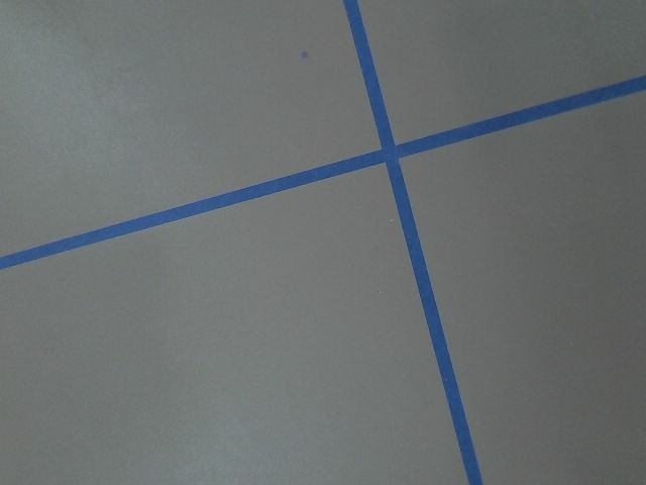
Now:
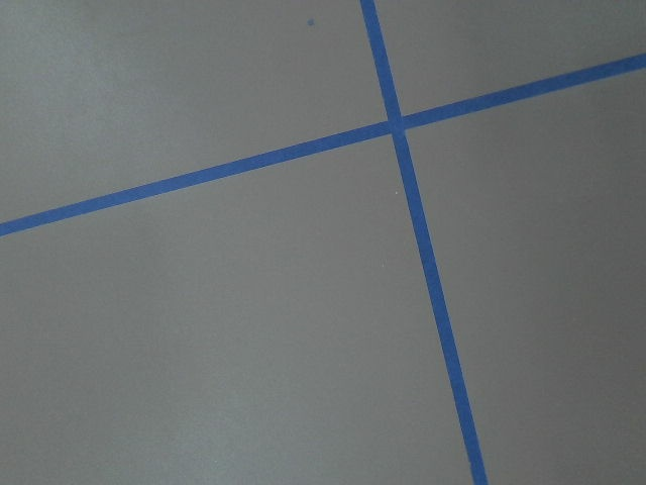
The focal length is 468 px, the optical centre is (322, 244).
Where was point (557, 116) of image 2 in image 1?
[550, 142]
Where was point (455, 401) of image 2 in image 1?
[455, 427]
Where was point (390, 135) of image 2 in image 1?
[384, 164]
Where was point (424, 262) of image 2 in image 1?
[420, 288]
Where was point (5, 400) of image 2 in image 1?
[11, 429]
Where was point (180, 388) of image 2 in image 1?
[182, 416]
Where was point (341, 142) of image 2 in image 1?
[336, 172]
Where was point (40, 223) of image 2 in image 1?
[44, 255]
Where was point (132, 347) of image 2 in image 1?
[135, 375]
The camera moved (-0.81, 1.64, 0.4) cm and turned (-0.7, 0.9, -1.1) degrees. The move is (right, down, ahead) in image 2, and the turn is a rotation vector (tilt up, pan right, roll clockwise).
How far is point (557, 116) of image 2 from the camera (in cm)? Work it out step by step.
Match in image 1: (550, 142)
Lens distortion: small
Corrected for the turn = (550, 142) rotated by (0.7, -0.9, 1.1) degrees = (544, 141)
Parallax in y = 141 − 116 = 25 px
Pixels from centre = 141 − 244 = -103 px
Depth = (focal length × move down − pixels from centre × move ahead) / parallax = (468 × 1.64 − (-103) × 0.4) / 25 = (767.52 − (-41.2)) / 25 = 808.72 / 25 = 32.3 cm
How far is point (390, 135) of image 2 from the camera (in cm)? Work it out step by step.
Match in image 1: (384, 164)
Lens distortion: small
Corrected for the turn = (384, 164) rotated by (0.7, -0.9, 1.1) degrees = (378, 159)
Parallax in y = 159 − 135 = 24 px
Pixels from centre = 159 − 244 = -85 px
Depth = (focal length × move down − pixels from centre × move ahead) / parallax = (468 × 1.64 − (-85) × 0.4) / 24 = (767.52 − (-34)) / 24 = 801.52 / 24 = 33.4 cm
